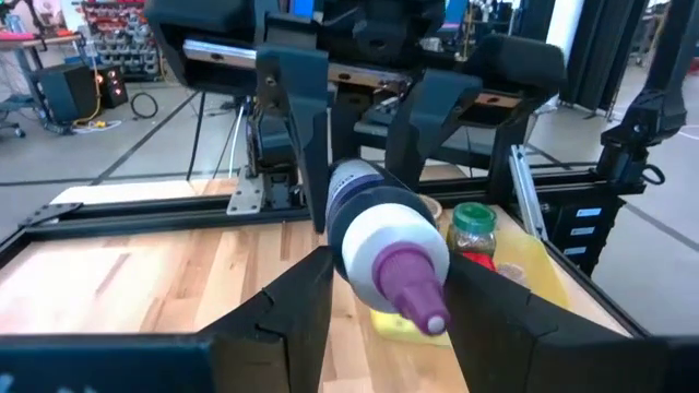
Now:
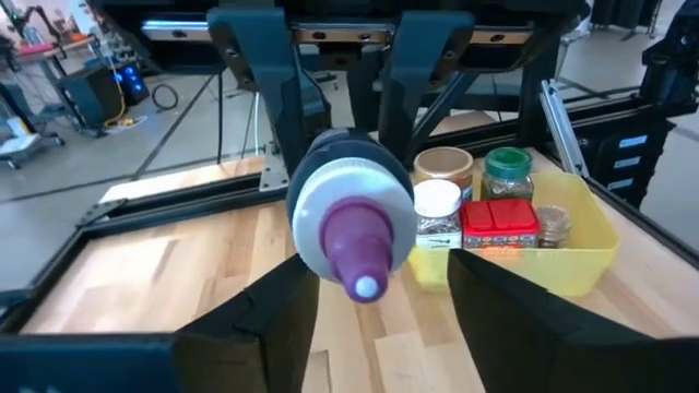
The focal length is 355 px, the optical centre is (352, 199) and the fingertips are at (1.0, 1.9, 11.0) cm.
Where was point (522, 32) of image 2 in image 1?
[513, 98]
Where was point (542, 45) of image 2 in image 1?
[524, 112]
